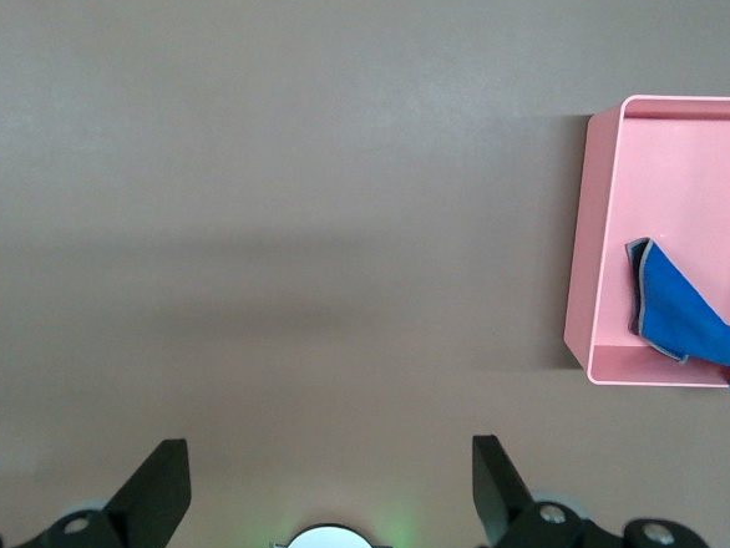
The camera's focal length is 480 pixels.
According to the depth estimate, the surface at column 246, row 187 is 0.620m from the camera.
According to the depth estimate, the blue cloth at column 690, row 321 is 0.550m from the camera.
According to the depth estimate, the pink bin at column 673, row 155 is 0.596m from the camera.
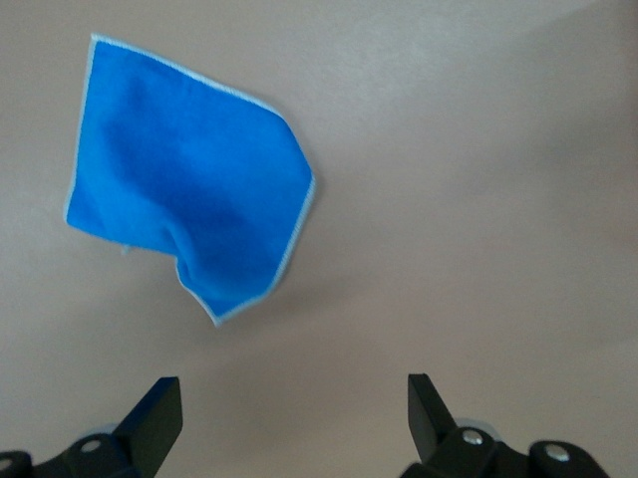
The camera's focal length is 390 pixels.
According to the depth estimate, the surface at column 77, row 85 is 0.341m from the camera.
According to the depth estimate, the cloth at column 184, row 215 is 0.347m from the camera.
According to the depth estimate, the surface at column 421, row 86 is 0.343m from the camera.
